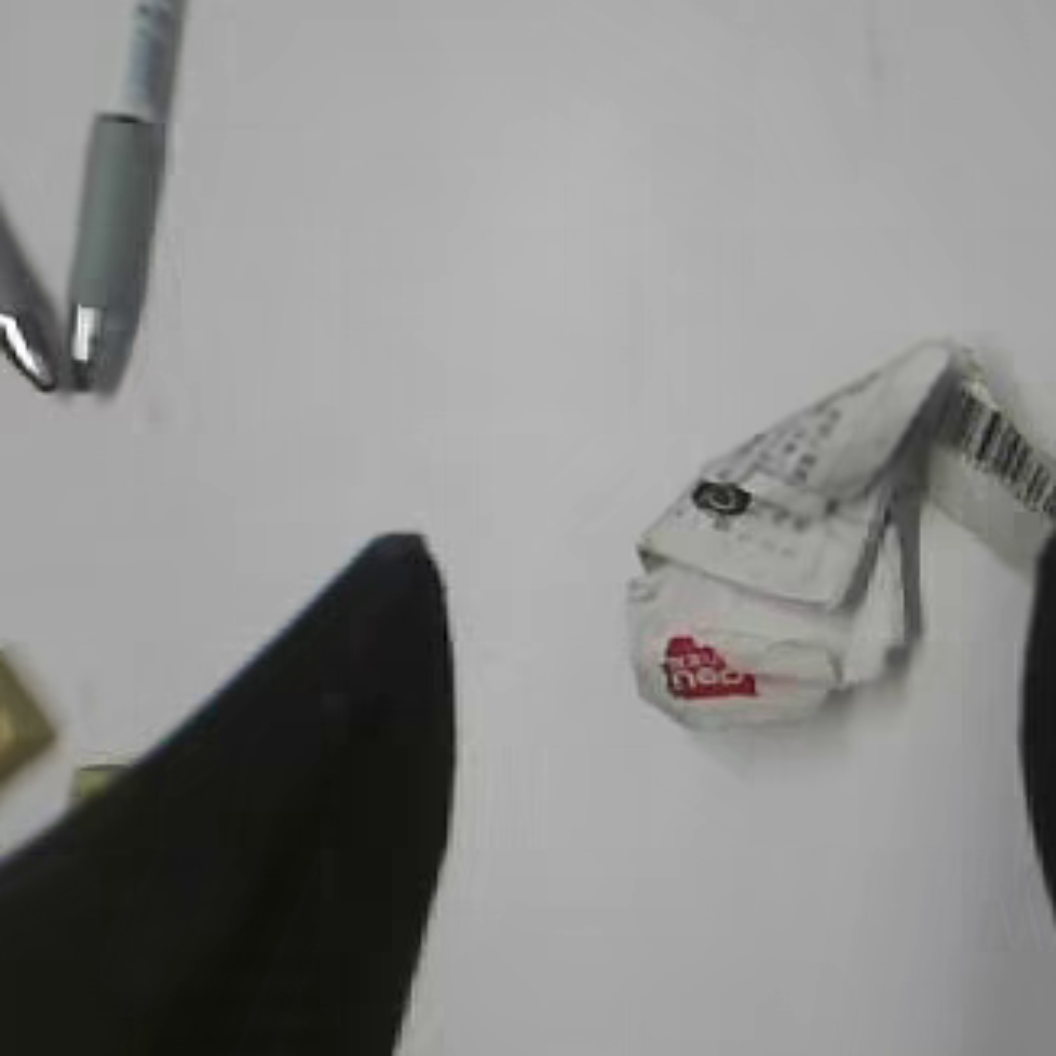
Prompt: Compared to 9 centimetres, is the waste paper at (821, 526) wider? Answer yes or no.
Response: no

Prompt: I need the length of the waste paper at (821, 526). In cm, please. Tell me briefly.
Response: Best guess, 7.7 centimetres.

